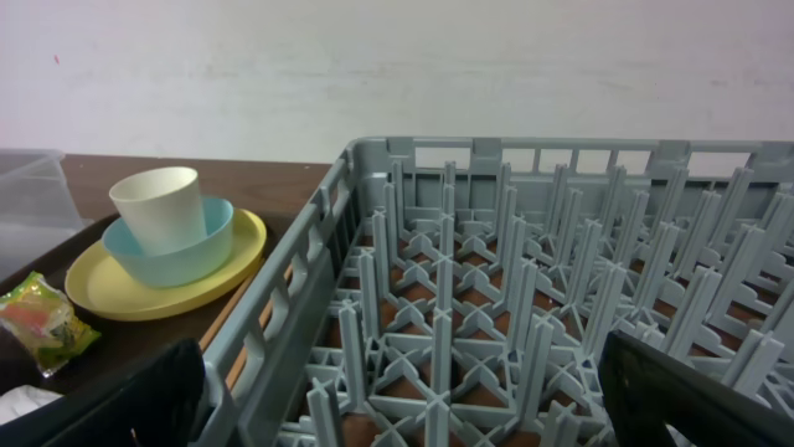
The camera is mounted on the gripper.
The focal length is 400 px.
**Question:** If the brown tray located at <133, 339> gets towed away from the middle of the image, which side goes first, right or left? Answer in JSON.
**Answer:** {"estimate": "left"}

**Question:** If this photo were rotated 90 degrees counterclockwise, would the brown tray located at <133, 339> end up nearer the bottom or top? Answer in JSON.
**Answer:** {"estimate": "bottom"}

